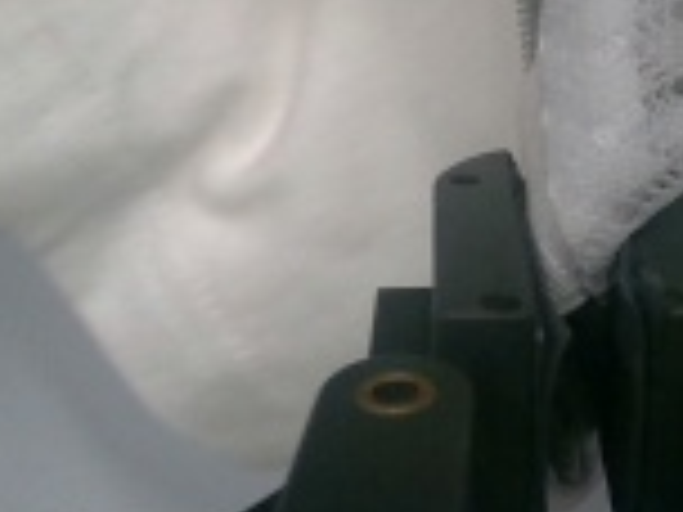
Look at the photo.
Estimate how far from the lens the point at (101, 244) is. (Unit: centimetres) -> 17.1 cm
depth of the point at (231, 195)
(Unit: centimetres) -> 16.3 cm
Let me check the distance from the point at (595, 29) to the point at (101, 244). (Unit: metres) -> 0.111 m
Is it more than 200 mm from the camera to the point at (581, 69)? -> no
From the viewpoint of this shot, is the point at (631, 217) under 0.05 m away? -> no
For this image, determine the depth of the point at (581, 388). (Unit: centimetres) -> 9.3 cm
